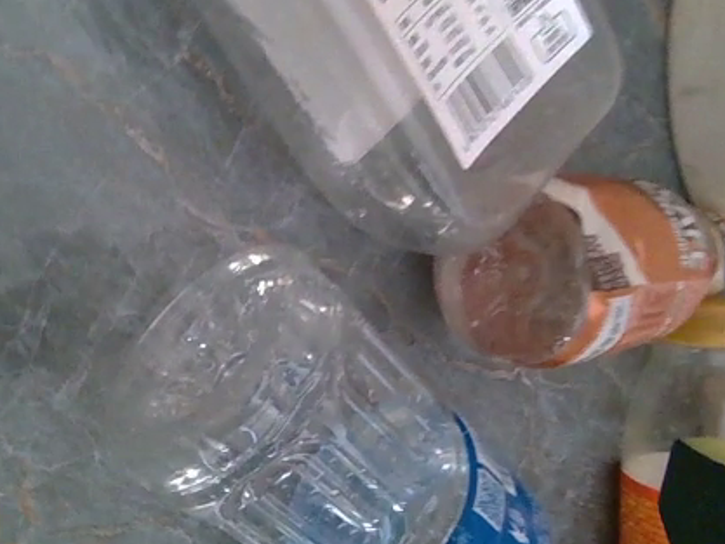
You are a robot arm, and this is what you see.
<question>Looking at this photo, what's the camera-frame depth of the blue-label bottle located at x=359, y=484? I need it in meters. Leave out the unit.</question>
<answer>0.171</answer>
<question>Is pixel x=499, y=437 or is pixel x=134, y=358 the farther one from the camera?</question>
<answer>pixel x=499, y=437</answer>
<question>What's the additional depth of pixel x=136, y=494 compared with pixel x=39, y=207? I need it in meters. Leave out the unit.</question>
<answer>0.024</answer>
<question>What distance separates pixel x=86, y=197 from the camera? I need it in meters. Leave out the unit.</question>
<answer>0.168</answer>
